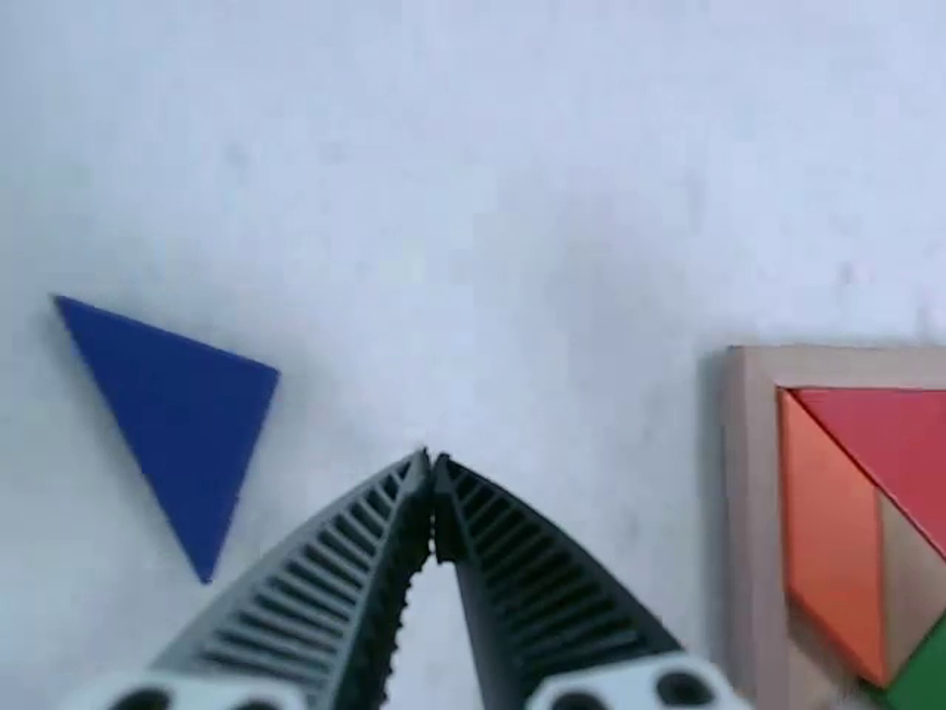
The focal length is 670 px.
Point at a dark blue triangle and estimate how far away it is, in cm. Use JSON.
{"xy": [170, 408], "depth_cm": 13.6}
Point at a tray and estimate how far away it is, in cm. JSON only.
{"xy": [745, 503], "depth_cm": 15.7}
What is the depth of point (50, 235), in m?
0.141
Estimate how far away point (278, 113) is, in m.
0.150
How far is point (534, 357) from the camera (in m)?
0.156
